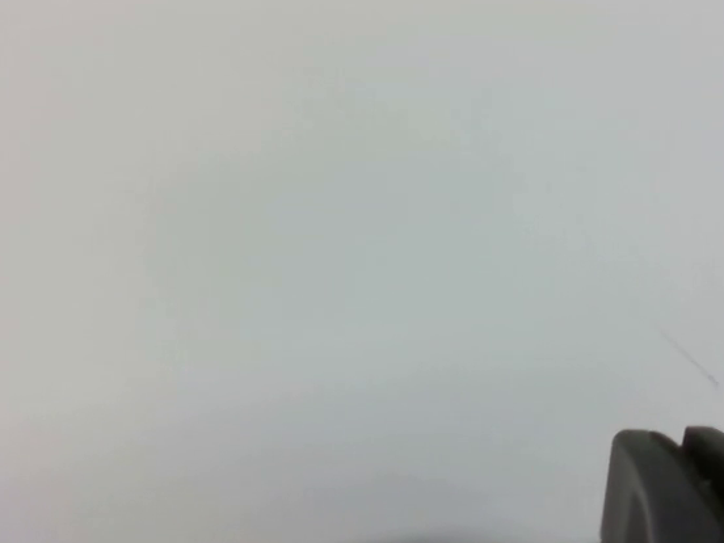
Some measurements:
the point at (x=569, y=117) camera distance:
44.6 centimetres
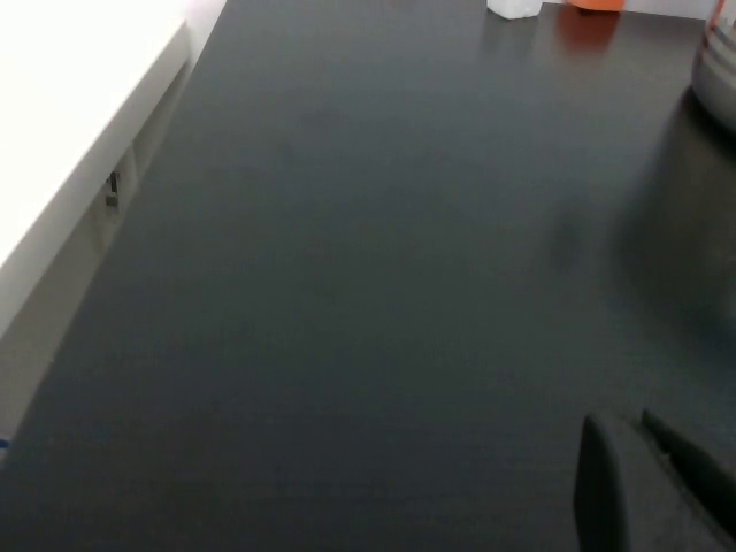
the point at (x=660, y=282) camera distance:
29.5 centimetres
